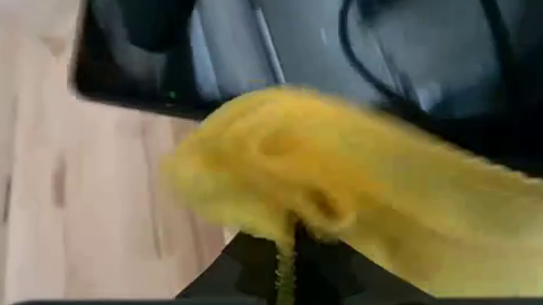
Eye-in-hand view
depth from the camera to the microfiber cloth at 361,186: 98mm.
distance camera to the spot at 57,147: 337mm.
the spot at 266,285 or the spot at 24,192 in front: The spot at 266,285.
